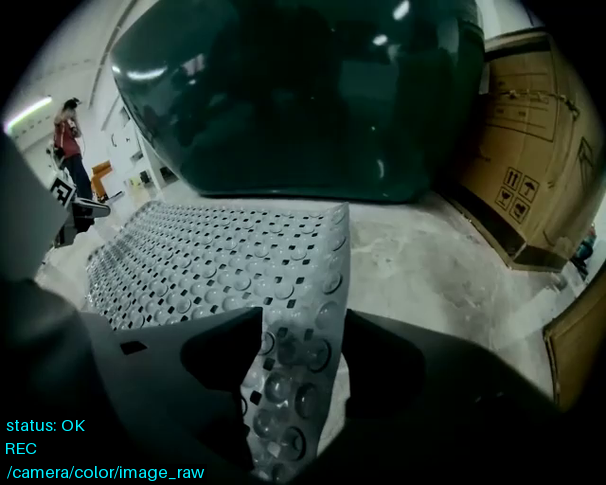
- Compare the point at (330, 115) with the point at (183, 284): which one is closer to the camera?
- the point at (183, 284)
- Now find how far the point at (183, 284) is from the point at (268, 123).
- roughly 0.295 meters
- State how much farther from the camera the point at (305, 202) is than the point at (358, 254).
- roughly 0.129 meters
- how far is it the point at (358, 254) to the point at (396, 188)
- roughly 0.201 meters
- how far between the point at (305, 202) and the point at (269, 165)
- roughly 0.120 meters
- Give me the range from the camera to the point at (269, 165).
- roughly 0.292 meters
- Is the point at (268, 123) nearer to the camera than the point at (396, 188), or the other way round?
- the point at (268, 123)
